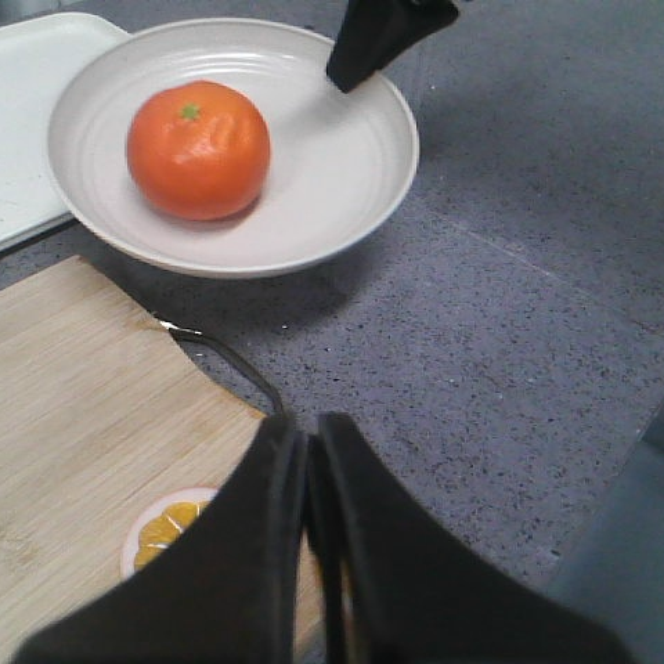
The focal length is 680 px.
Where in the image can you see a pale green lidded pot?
I can't answer that: there isn't a pale green lidded pot in the photo.
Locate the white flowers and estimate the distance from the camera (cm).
No white flowers in view, so I can't say.
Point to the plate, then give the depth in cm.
(332, 181), 39 cm
